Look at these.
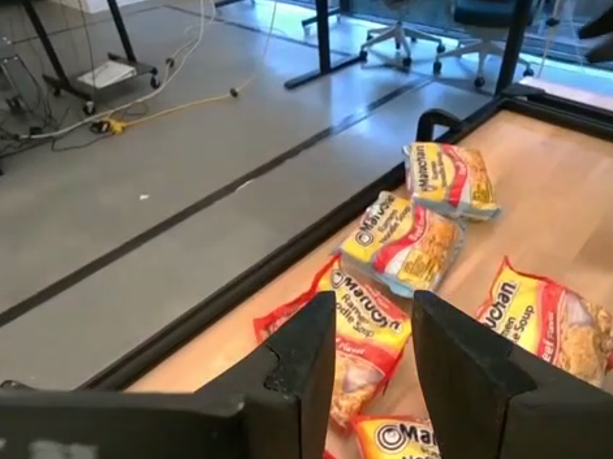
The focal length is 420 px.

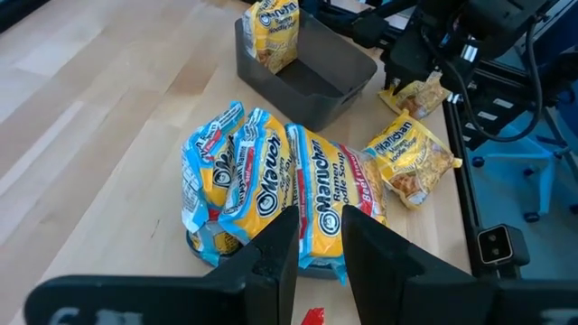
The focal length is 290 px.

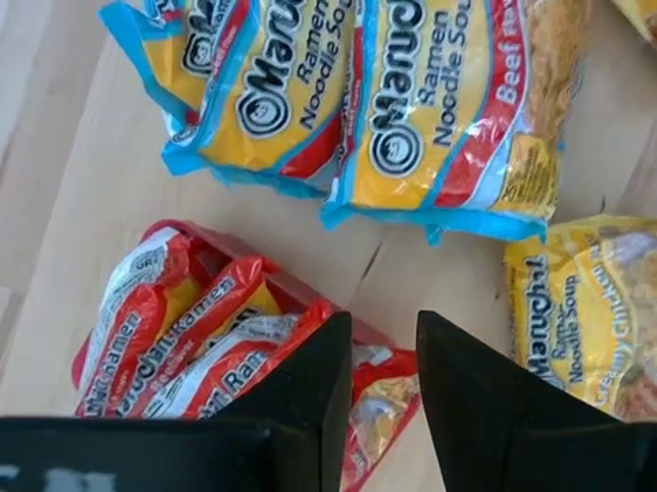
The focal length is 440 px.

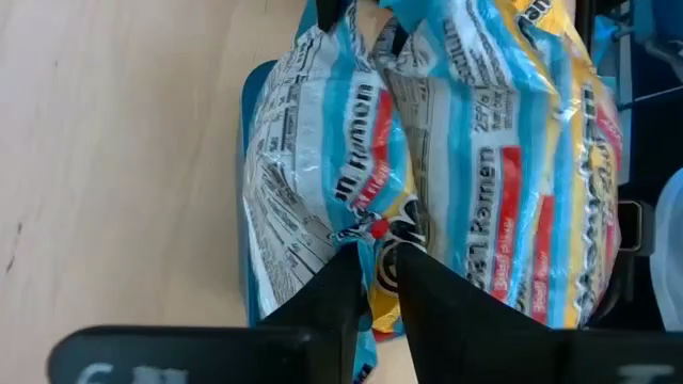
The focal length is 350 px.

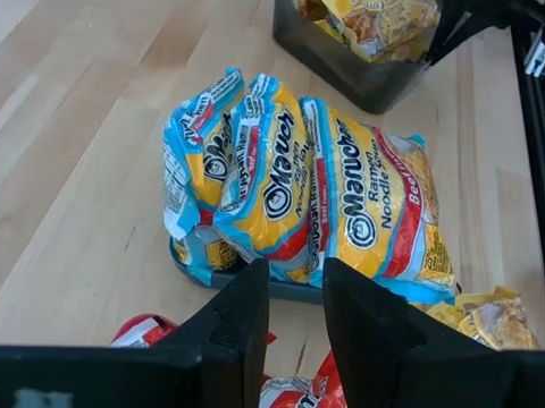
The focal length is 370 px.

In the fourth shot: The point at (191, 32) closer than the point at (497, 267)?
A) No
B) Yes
A) No
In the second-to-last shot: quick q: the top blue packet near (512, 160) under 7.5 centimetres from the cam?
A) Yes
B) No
B) No
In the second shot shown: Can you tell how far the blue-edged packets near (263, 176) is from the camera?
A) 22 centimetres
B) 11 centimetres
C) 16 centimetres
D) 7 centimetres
A) 22 centimetres
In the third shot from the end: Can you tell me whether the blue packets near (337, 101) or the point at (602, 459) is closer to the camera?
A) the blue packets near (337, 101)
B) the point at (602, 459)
B) the point at (602, 459)
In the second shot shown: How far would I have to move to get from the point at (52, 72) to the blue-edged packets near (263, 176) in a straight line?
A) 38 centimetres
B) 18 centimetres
A) 38 centimetres
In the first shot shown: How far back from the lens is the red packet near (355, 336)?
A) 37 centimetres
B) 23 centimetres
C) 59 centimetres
A) 37 centimetres
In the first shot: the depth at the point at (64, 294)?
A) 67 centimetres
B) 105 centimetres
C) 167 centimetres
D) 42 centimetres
C) 167 centimetres
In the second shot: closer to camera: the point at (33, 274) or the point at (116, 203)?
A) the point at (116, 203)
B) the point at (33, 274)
B) the point at (33, 274)
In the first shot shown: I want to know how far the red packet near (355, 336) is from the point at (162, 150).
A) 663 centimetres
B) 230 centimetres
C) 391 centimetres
B) 230 centimetres
